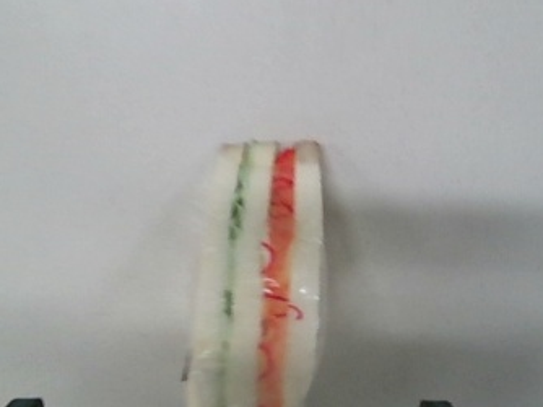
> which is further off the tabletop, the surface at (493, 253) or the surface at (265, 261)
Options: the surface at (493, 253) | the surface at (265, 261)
the surface at (265, 261)
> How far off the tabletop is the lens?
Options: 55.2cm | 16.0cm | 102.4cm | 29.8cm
29.8cm
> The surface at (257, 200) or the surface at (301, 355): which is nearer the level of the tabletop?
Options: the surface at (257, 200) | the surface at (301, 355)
the surface at (257, 200)
